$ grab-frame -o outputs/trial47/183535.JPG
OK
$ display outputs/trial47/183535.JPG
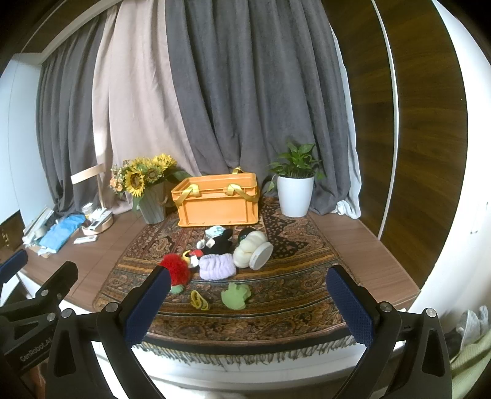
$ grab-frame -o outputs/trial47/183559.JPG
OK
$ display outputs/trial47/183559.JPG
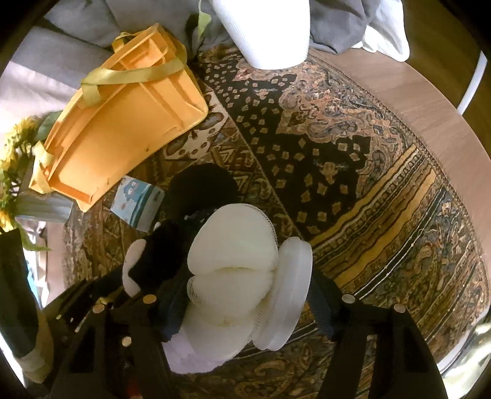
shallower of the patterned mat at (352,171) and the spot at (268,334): spot at (268,334)
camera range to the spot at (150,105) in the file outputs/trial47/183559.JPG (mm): 174
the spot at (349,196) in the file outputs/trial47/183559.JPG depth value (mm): 152
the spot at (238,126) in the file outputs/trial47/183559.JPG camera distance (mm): 211
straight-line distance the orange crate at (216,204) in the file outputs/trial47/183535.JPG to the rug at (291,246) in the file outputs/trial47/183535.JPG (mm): 280
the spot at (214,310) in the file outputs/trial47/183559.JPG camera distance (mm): 84
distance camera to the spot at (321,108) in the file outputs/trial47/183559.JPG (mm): 188
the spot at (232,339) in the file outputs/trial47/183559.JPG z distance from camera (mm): 84
